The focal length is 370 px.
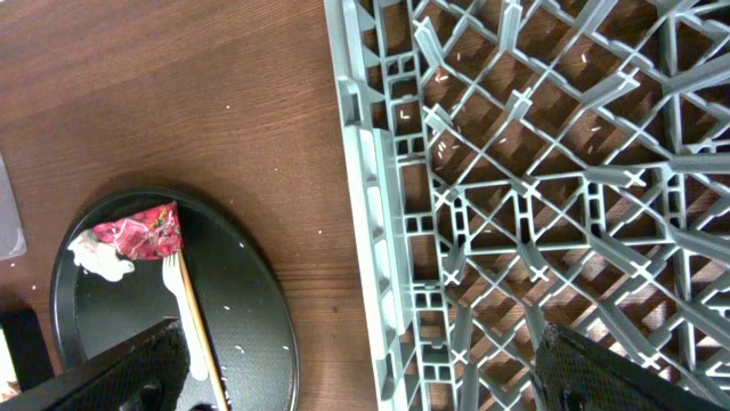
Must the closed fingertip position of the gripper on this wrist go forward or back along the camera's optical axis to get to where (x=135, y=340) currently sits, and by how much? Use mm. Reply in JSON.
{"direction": "back", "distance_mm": 18}

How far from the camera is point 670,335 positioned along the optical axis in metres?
0.271

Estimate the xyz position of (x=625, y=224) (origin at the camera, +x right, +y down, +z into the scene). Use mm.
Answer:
(198, 15, 275)

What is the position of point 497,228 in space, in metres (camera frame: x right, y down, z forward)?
(0.111, 0.020, 0.301)

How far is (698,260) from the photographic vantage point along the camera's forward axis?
26.5 cm

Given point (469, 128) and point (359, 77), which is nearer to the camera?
point (359, 77)

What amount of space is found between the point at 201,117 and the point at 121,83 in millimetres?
123

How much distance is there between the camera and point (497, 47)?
289 millimetres

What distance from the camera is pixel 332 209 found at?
1.185 feet

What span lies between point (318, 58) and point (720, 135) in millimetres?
316

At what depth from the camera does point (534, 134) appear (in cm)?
29.1

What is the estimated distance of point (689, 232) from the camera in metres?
0.260

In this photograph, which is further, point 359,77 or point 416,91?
point 416,91

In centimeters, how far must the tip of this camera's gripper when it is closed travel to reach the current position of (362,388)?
31.5

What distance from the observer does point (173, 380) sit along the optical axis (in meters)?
0.089

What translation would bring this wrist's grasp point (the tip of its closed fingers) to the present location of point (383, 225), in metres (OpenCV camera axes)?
(0.017, -0.019, 0.183)

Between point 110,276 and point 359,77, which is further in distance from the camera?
point 110,276

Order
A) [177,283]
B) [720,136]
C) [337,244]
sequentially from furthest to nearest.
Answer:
1. [177,283]
2. [337,244]
3. [720,136]

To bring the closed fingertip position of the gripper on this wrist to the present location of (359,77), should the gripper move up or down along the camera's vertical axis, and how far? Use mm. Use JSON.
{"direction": "up", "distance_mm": 122}

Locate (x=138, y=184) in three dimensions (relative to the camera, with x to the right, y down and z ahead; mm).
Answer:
(-265, -24, 437)

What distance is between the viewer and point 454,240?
0.312 m

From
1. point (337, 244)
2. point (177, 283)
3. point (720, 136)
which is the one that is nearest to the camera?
point (720, 136)

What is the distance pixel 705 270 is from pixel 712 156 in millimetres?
82

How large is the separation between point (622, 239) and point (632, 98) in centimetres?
10.4

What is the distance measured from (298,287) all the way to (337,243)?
6.5 cm

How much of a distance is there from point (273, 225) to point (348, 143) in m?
0.175

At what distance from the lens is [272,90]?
369 millimetres
